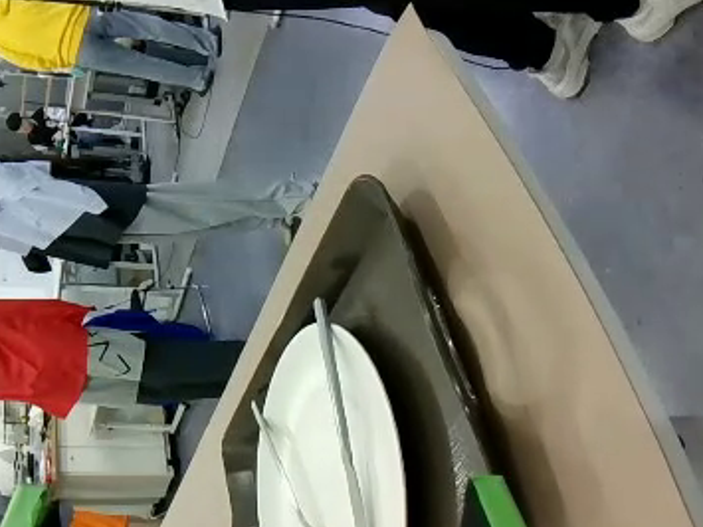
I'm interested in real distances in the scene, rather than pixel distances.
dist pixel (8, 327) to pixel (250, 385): 2.16 m
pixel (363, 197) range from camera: 0.48 m
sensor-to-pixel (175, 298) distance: 4.34 m
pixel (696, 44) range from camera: 1.21 m
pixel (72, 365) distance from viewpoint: 2.50 m
